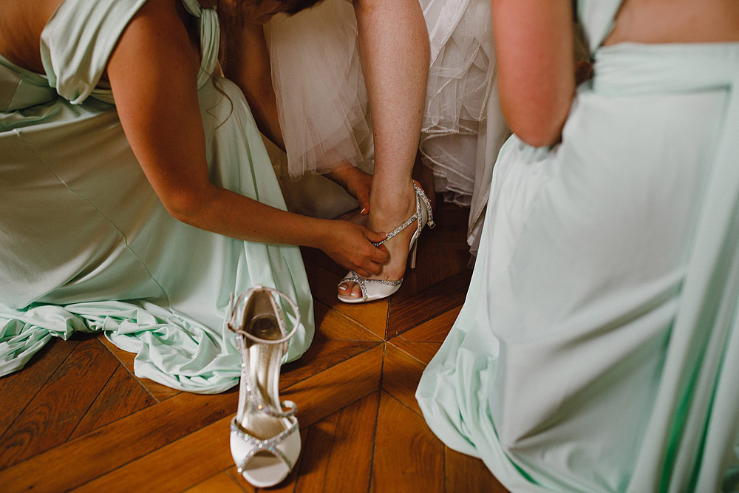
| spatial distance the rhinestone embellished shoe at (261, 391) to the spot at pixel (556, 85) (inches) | 17.6 |
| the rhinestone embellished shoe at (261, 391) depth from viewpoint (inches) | 29.6 |
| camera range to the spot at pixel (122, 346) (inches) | 36.0 |
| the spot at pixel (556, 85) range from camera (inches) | 26.0 |
